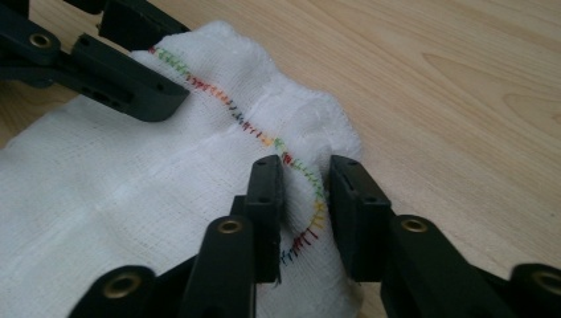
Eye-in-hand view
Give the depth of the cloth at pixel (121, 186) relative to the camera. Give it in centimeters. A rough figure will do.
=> 10 centimeters from the camera.
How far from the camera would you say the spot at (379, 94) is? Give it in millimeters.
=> I'd estimate 132 millimeters.
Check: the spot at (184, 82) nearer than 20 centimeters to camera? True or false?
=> true
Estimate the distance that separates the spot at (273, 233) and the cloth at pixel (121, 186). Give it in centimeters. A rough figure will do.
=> Just about 6 centimeters.
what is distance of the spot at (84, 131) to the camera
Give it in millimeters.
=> Its depth is about 107 millimeters.
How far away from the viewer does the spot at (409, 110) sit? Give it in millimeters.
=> Its depth is about 127 millimeters.
